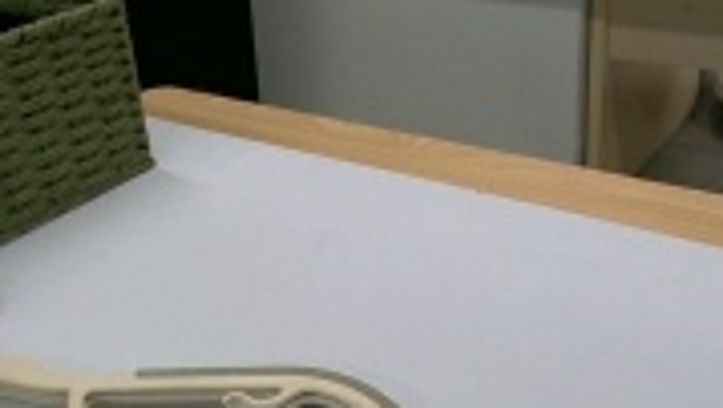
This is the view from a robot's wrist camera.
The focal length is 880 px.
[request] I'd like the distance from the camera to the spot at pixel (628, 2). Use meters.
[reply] The spot at pixel (628, 2) sits 1.515 metres from the camera.
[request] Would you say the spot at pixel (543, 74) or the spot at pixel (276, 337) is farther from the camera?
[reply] Between the spot at pixel (543, 74) and the spot at pixel (276, 337), the one lying at greater depth is the spot at pixel (543, 74).
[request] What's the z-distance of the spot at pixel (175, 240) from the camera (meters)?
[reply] The camera sees the spot at pixel (175, 240) at a depth of 0.515 metres.
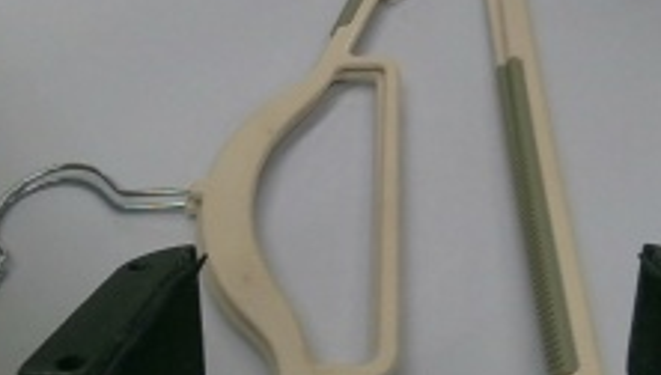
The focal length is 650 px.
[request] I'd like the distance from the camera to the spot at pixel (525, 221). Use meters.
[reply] The spot at pixel (525, 221) sits 0.223 metres from the camera.
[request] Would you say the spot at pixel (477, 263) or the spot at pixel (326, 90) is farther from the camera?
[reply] Between the spot at pixel (477, 263) and the spot at pixel (326, 90), the one lying at greater depth is the spot at pixel (326, 90).
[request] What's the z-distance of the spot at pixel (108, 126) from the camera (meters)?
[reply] The camera sees the spot at pixel (108, 126) at a depth of 0.285 metres.
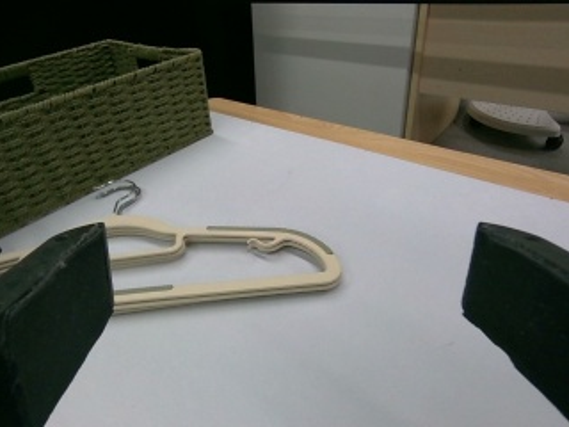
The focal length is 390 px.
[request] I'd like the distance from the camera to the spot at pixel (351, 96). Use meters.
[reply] The spot at pixel (351, 96) sits 1.618 metres from the camera.
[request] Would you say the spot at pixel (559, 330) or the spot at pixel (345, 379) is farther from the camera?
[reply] Between the spot at pixel (559, 330) and the spot at pixel (345, 379), the one lying at greater depth is the spot at pixel (345, 379).
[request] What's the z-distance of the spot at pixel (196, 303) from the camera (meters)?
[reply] The camera sees the spot at pixel (196, 303) at a depth of 0.305 metres.
